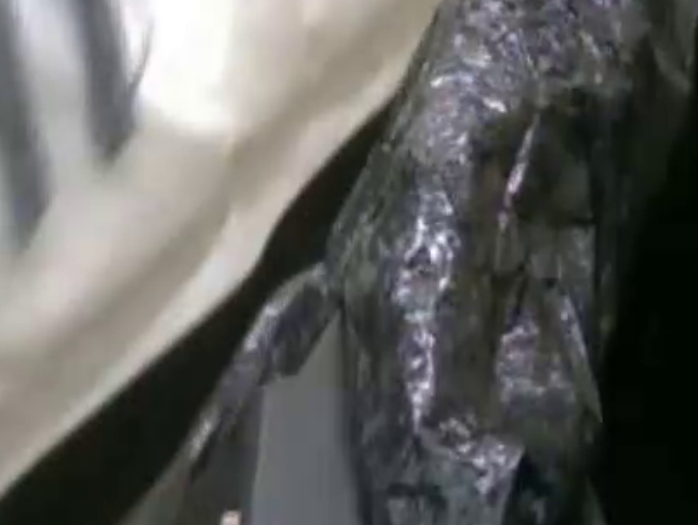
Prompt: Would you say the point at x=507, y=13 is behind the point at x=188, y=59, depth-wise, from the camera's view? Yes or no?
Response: no

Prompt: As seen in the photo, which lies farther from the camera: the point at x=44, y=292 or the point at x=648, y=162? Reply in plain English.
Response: It would be the point at x=44, y=292.

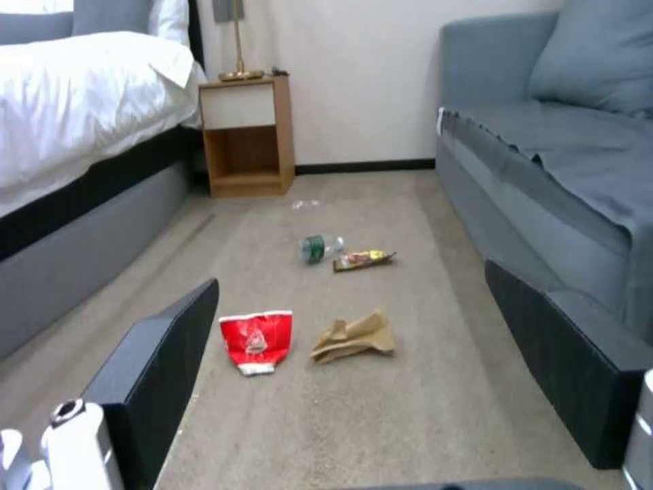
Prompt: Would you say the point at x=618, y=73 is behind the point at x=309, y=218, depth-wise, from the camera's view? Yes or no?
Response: no

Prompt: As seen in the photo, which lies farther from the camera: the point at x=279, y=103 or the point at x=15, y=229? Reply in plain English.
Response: It would be the point at x=279, y=103.

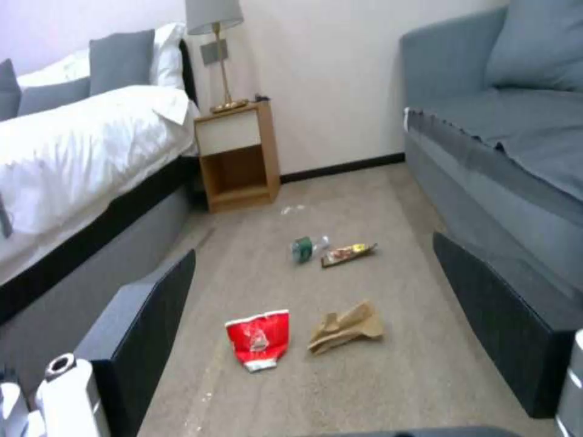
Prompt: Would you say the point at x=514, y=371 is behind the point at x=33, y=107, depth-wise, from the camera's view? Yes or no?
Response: no

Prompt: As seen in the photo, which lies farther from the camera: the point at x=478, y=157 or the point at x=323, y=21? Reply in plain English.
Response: It would be the point at x=323, y=21.

